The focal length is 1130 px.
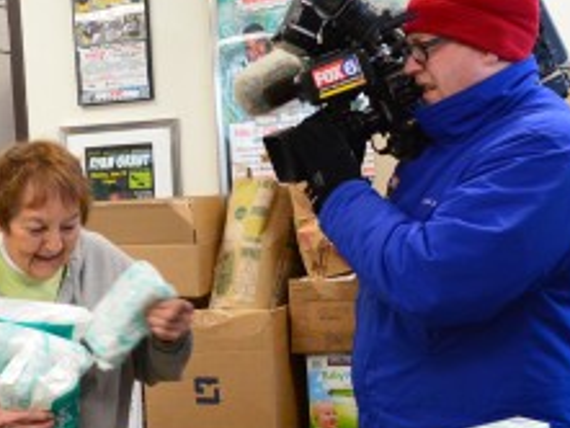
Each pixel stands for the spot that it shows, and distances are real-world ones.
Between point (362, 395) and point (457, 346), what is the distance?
20 centimetres

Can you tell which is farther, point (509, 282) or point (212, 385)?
point (212, 385)

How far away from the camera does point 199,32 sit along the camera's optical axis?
361 centimetres

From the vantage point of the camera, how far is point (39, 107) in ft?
12.7

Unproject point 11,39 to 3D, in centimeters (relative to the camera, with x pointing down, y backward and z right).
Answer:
(-60, -390, -95)

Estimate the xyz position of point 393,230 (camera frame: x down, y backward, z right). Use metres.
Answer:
(0.03, -1.64, 0.15)

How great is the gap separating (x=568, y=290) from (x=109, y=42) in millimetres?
2346

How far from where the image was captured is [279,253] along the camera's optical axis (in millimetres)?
3126

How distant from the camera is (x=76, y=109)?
3.81 meters

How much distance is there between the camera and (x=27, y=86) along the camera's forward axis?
387cm

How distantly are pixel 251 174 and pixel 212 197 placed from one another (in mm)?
275

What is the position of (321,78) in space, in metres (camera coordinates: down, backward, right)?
(-0.20, -1.70, 0.05)

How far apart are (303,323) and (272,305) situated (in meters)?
0.10

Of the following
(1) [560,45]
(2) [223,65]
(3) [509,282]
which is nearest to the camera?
(3) [509,282]

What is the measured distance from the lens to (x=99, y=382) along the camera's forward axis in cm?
180

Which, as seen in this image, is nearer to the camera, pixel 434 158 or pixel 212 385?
pixel 434 158

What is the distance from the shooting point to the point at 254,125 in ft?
11.5

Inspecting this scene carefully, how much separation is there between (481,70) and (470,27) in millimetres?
66

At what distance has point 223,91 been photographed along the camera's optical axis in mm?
3551

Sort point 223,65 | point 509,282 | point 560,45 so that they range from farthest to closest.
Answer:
point 223,65 → point 560,45 → point 509,282

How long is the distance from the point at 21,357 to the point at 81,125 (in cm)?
223

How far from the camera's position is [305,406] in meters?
3.15

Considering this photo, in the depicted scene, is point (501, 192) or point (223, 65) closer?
point (501, 192)
